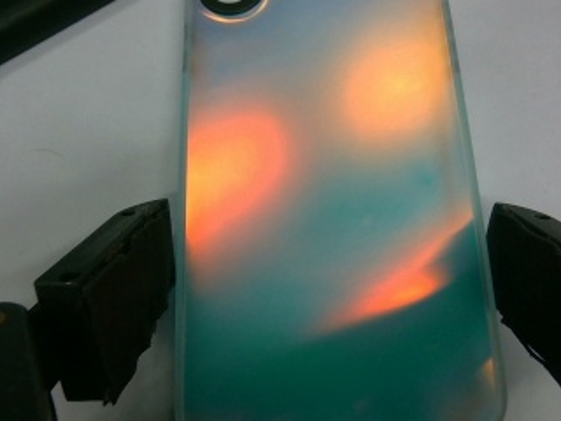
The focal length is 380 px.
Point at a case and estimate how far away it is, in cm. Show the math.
Location: (325, 176)
Edges: (184, 210), (479, 210)
Span in pixels = 479 − 184 = 295 px
Actual span ≈ 6.6 cm
Depth = focal length × actual span ÷ span in pixels = 380 × 6.6 ÷ 295 = 8.5 cm
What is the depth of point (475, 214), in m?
0.085
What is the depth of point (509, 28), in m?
0.112
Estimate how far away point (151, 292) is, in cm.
7.5
